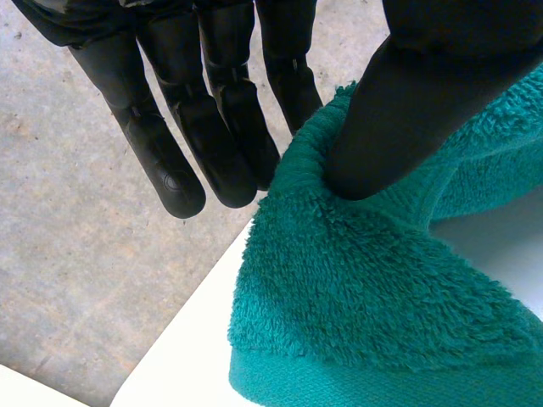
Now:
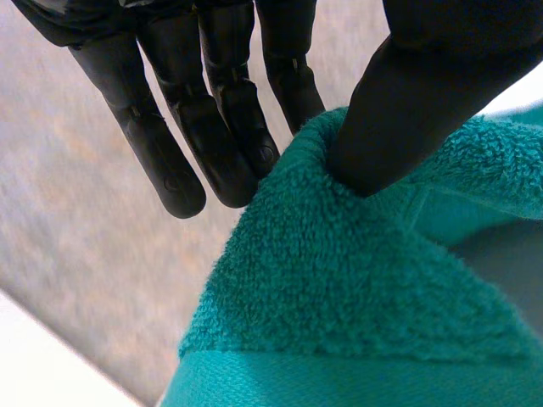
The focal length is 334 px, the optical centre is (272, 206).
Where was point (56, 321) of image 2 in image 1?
out of view
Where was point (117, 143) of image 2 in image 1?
[14, 127]
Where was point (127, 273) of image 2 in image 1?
[53, 271]
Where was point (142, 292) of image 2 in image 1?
[74, 289]
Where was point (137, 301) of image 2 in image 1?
[70, 299]
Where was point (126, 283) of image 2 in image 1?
[54, 282]
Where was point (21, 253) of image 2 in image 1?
out of view
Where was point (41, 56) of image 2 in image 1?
out of view
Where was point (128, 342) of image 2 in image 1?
[67, 345]
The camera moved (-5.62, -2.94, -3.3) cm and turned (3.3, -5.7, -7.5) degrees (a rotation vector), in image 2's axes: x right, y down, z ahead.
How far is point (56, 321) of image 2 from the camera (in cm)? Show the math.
Same point in image 1: out of view, so can't triangulate
Depth by eye ≈ 59.9 cm
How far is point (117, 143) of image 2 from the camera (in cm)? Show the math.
Same point in image 1: (14, 127)
Lens distortion: small
With the camera's turn undone = (14, 127) rotated by (-3.3, 5.7, 7.5) degrees = (76, 123)
Disparity in x = 76 - 117 = -41 px
Pixels from centre = 76 - 272 = -196 px
Depth = (focal length * move right - pixels from centre * move ahead) / disparity = (334 * (-5.62) - (-196) * (-3.3)) / (-41) = (-1877.08 - 646.8) / (-41) = -2523.88 / (-41) = 61.6 cm
